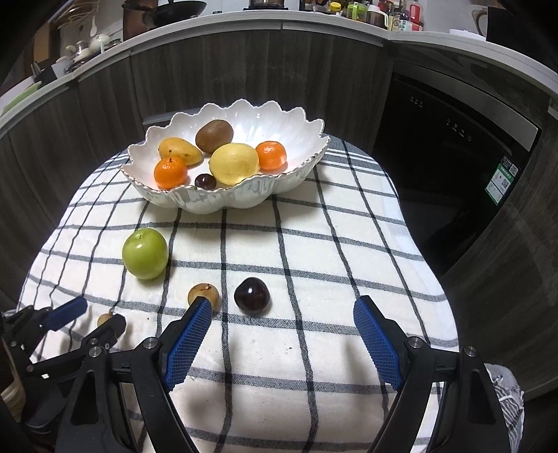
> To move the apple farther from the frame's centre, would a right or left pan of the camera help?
right
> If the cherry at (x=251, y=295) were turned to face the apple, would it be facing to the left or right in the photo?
left
